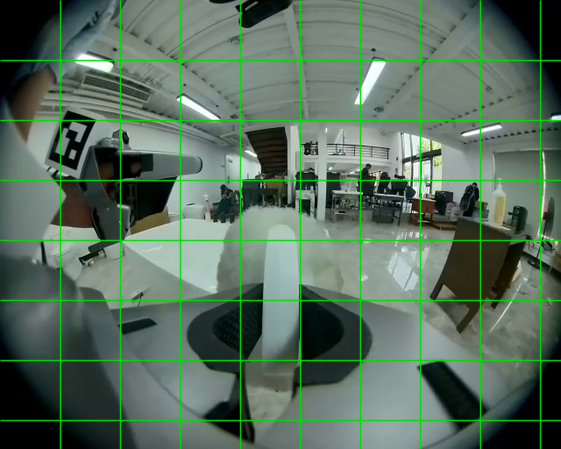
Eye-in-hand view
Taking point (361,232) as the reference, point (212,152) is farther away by 1.61m.
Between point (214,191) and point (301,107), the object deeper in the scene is point (214,191).
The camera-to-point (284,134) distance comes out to 3.87m.
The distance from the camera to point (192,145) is 3.31m.
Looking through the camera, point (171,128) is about 2.41m away.
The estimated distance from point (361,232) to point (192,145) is 5.18m.
